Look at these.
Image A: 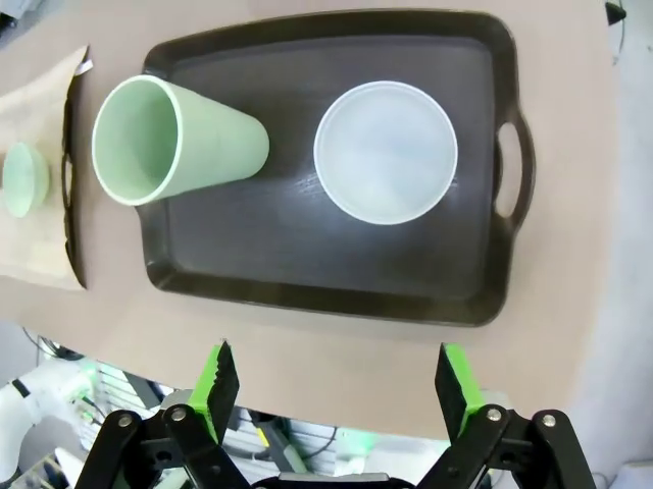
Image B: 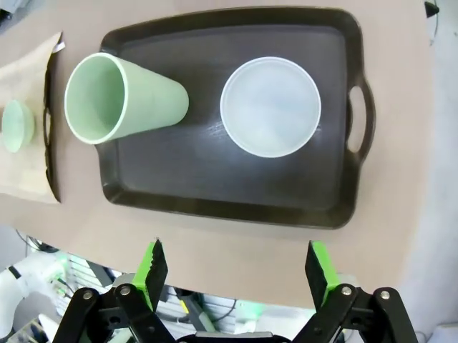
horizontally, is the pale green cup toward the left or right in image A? Left
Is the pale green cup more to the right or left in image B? Left
